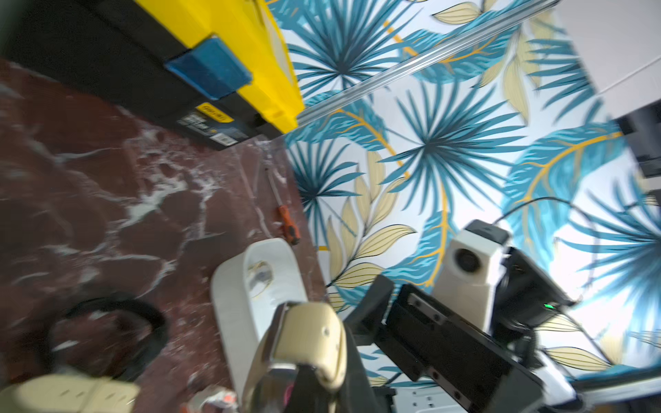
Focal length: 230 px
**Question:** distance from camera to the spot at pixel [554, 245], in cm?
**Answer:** approximately 66.9 centimeters

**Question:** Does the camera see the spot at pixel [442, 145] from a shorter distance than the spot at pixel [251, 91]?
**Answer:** no

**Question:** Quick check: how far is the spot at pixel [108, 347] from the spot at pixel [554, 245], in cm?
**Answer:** approximately 96.1 centimeters

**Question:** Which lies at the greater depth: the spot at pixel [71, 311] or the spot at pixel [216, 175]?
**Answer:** the spot at pixel [216, 175]

